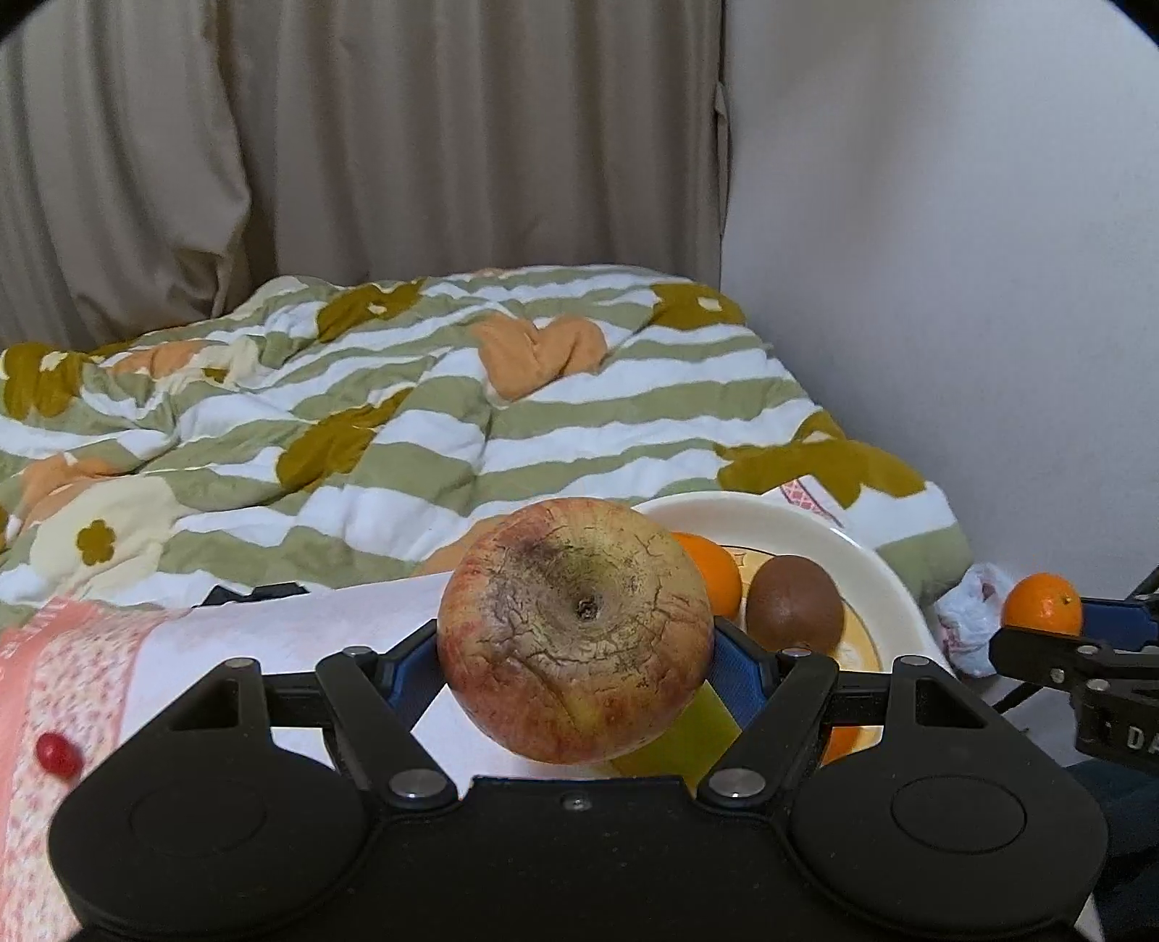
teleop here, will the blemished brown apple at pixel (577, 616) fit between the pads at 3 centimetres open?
No
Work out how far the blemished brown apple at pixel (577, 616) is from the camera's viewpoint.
Around 11.9 centimetres
